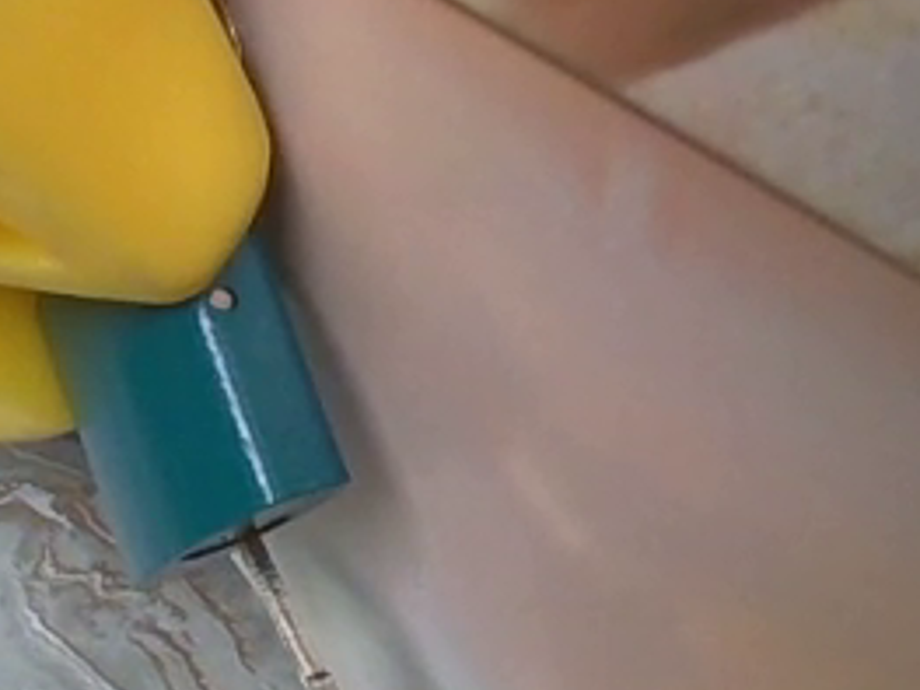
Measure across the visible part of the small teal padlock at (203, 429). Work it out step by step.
Physical span ~ 1.6 cm
Opposite edges: (164, 310), (238, 537)
Span in pixels = sqrt((238 - 164)**2 + (537 - 310)**2) = 239 px
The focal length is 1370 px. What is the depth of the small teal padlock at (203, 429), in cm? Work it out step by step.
Depth = focal length * physical span / span in pixels = 1370 * 1.6 / 239 = 9.2 cm
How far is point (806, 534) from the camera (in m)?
0.066
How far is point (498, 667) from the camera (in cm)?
8.6
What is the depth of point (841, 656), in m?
0.066
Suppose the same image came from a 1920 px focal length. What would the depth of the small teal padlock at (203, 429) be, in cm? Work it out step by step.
Depth = focal length * physical span / span in pixels = 1920 * 1.6 / 239 = 12.9 cm
